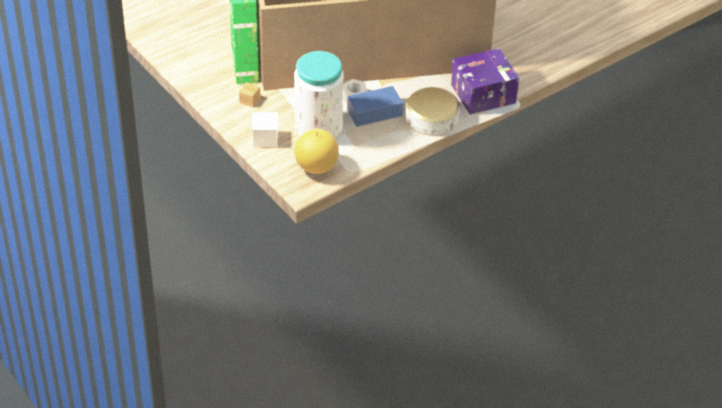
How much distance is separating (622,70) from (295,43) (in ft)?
5.27

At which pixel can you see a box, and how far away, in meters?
(484, 81), 2.514 meters

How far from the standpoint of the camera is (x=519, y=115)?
12.462ft

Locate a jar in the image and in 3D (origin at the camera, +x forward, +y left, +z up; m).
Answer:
(318, 93), at (2.409, 0.065, 0.170)

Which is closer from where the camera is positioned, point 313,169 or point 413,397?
point 313,169

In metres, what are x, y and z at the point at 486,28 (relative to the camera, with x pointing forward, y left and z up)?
(2.556, -0.205, 0.287)

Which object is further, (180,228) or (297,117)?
(180,228)

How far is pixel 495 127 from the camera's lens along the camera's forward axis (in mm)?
3764

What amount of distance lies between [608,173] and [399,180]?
1.607 feet

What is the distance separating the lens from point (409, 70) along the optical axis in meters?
2.59

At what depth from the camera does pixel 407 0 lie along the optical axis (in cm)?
248.8

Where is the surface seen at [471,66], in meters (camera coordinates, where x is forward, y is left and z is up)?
(2.539, -0.179, 0.223)

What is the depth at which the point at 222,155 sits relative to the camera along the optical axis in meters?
3.68

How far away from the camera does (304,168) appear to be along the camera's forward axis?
95.07 inches

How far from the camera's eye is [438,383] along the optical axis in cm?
321.1

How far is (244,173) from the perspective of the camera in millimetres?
3633

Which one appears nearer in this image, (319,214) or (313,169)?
(313,169)

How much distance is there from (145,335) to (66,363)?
51.2 cm

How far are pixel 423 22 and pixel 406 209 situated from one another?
1.08 meters
